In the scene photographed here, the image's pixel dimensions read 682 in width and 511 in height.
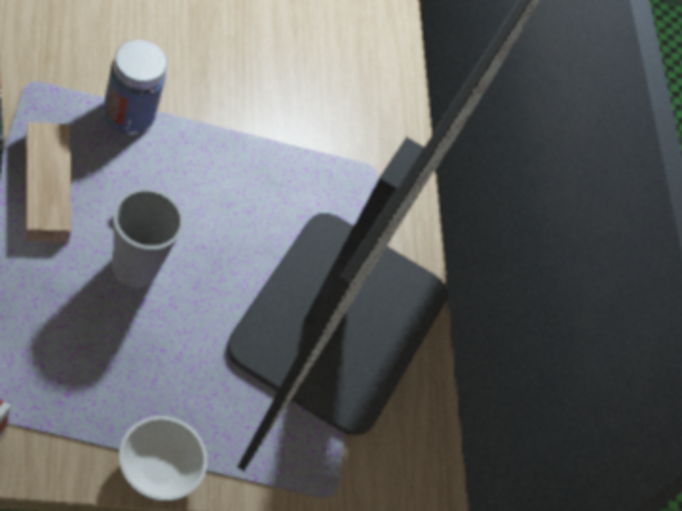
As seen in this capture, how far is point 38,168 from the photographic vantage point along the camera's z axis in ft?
4.590

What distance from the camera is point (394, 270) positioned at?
1.470 meters

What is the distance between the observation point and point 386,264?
147.1cm

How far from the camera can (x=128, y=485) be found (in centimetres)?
128.1

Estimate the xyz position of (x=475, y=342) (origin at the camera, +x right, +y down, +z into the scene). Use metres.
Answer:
(0.164, 0.107, 1.709)

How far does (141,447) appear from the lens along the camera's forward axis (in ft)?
4.246

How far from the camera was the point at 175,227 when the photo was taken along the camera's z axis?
134.2 centimetres

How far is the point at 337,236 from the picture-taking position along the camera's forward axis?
1.473m

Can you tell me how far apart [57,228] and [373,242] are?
55.9cm

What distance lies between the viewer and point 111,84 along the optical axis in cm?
142.4

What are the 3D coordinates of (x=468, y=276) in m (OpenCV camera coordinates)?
(0.160, 0.026, 1.758)
